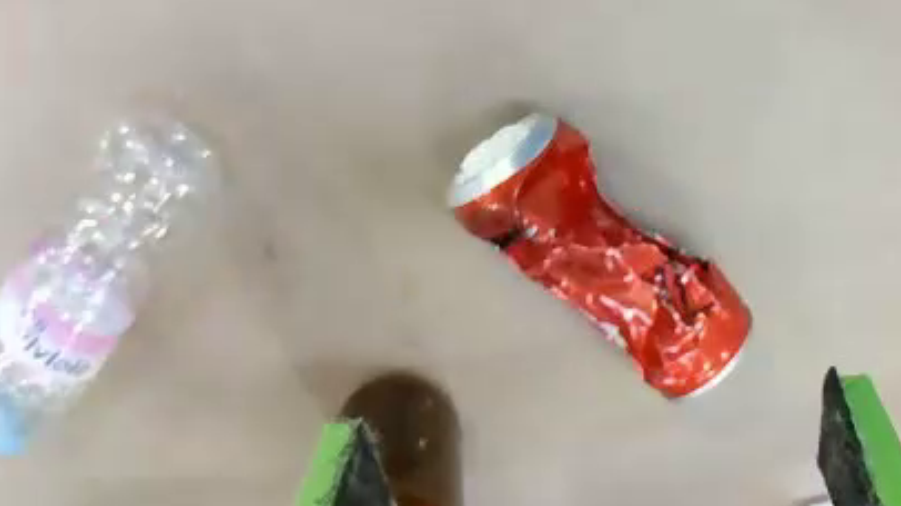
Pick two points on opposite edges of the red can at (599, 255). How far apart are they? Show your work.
True span: about 12.7 cm
Opposite edges: (484, 142), (723, 377)
Apparent span = sqrt((723 - 484)^2 + (377 - 142)^2) = 335 px
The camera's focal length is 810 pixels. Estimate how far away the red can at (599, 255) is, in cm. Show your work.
Depth = focal length * true span / apparent span = 810 * 12.7 / 335 = 30.7 cm
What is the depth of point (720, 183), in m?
0.34
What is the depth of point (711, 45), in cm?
32.4
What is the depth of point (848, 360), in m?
0.36
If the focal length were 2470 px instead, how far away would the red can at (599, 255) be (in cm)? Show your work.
Depth = focal length * true span / apparent span = 2470 * 12.7 / 335 = 93.6 cm
